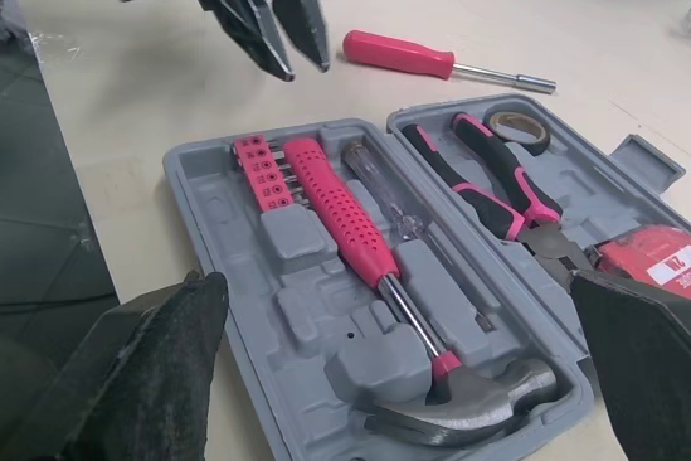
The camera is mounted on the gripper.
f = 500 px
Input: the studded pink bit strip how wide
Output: 1.7 cm.
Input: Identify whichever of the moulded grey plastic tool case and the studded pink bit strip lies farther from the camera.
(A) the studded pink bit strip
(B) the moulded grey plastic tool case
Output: A
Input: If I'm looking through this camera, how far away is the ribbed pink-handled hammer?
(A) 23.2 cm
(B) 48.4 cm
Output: A
